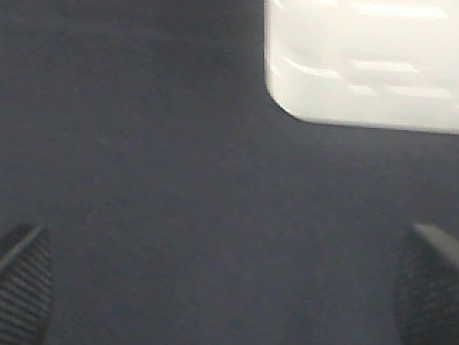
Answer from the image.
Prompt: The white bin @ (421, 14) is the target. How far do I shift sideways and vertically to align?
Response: right 101 mm, then up 17 mm

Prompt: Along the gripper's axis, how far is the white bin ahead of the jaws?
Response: 182 mm

